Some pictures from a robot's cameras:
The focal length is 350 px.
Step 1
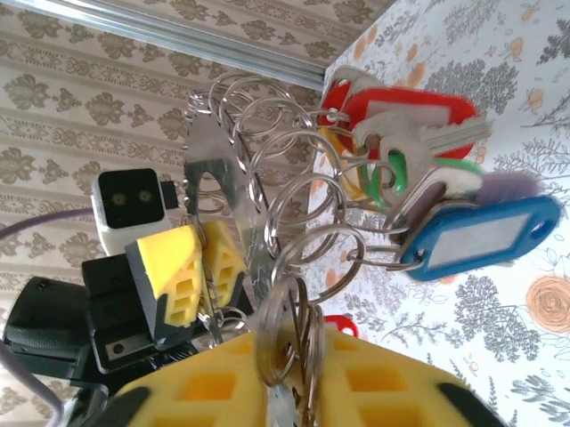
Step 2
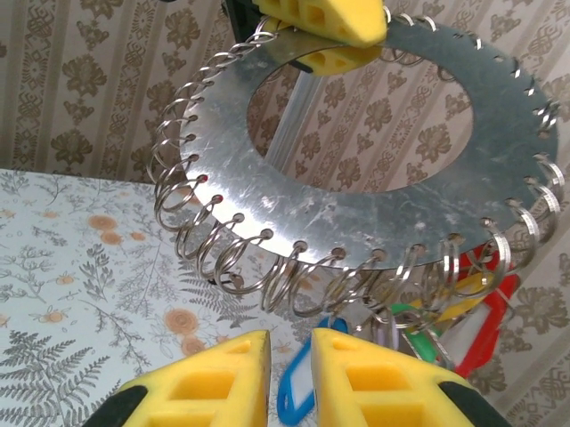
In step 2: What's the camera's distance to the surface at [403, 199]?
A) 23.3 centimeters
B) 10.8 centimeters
B
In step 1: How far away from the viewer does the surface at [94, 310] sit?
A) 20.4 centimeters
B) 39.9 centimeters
A
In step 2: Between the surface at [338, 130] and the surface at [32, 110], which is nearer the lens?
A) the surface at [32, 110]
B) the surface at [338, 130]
A
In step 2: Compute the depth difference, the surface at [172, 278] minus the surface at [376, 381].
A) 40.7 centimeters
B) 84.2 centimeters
A
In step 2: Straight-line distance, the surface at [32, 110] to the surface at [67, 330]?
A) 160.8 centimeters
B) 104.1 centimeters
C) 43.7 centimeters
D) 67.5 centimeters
C
